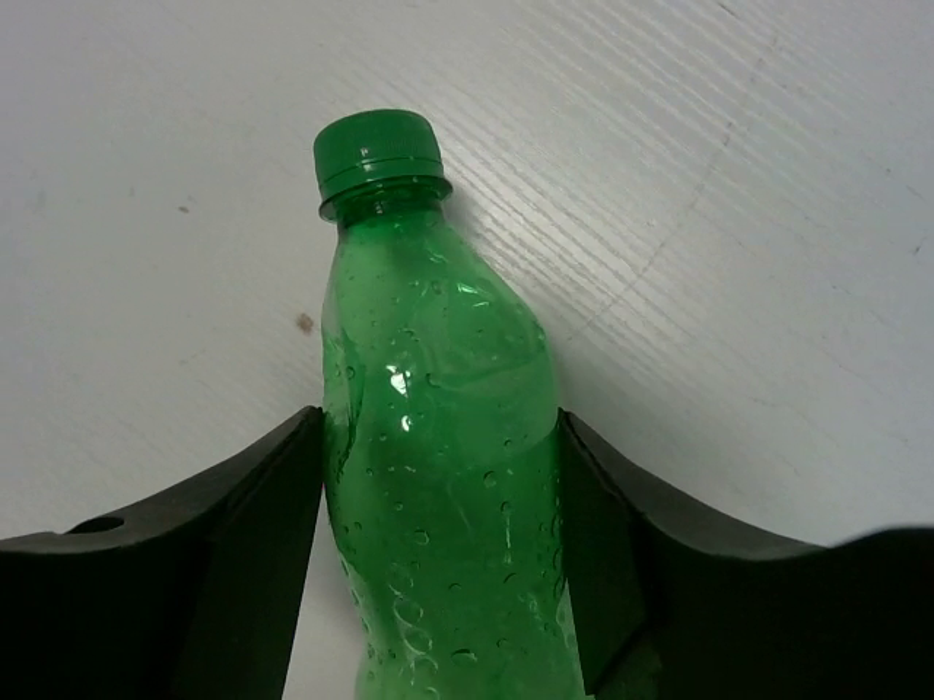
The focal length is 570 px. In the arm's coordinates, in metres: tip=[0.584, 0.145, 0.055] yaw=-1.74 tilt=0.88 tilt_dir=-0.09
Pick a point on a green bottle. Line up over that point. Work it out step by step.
Green bottle: at (444, 481)
Spot straight below the gripper: (443, 422)
Error right in the picture ≈ 0.004 m
Error up in the picture ≈ -0.008 m
Picture right, in the arm's axes = (cos(yaw), sin(yaw)) = (cos(-1.74), sin(-1.74)) = (-0.168, -0.986)
Picture up, in the arm's axes = (-sin(yaw), cos(yaw)) = (0.986, -0.168)
Move = error right · picture right + error up · picture up = 0.004 · (-0.168, -0.986) + (-0.008) · (0.986, -0.168) = (-0.009, -0.003) m
Target = tip + move = (0.584, 0.145) + (-0.009, -0.003) = (0.575, 0.142) m
Distance to move = √((-0.009)² + (-0.003)²) = 0.009 m
Lined up before the move (within 0.02 m)? 0.009 < 0.02, so yes
